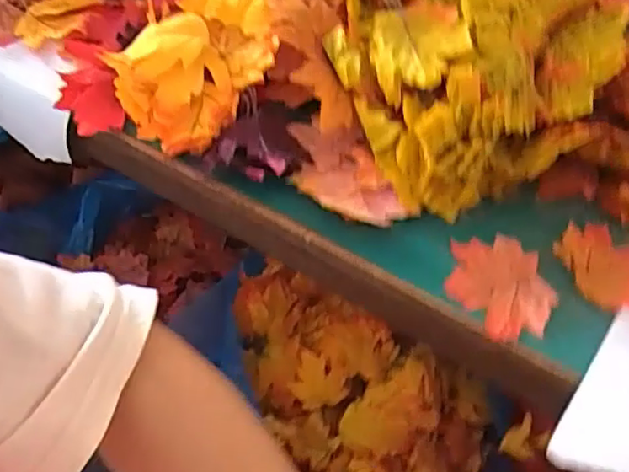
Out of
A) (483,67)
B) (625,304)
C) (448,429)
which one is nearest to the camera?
(625,304)

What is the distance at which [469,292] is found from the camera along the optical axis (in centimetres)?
48.4

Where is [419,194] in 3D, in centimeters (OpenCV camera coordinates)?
(8.9, -3.5, 52.1)

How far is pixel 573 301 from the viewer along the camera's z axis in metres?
0.48

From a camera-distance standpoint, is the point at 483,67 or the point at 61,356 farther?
the point at 483,67

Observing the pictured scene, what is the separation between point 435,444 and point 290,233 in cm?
51.4

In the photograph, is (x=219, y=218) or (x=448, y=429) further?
(x=448, y=429)

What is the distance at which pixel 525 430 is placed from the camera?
80.5cm

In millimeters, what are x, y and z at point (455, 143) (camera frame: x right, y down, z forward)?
(111, -73, 488)

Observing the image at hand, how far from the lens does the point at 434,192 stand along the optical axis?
0.52 metres

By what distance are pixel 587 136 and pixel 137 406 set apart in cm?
41.0

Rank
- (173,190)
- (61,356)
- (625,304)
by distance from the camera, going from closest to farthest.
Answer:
(61,356), (625,304), (173,190)

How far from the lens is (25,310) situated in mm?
287

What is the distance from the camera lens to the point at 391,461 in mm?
896

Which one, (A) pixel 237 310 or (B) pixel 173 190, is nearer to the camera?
(B) pixel 173 190

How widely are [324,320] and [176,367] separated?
0.70 m

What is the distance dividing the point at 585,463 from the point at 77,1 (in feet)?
2.29

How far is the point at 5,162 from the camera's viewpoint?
4.415 ft

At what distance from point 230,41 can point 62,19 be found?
0.24 m

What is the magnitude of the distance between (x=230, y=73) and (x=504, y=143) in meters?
0.27

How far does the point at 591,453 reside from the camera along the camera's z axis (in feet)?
1.34

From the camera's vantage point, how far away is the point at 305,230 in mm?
527

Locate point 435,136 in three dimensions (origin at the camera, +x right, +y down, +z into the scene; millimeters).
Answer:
(94, -78, 481)
